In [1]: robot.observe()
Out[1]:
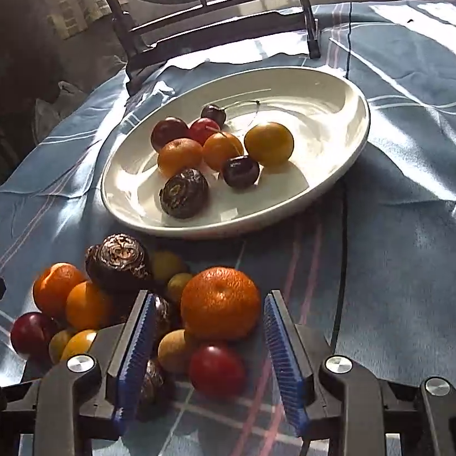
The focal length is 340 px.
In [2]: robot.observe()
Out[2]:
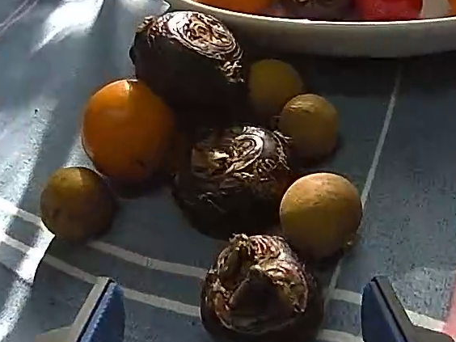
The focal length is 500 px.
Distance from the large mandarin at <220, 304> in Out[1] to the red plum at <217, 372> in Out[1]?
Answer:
3.6 cm.
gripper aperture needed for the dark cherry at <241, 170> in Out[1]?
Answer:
3.1 cm.
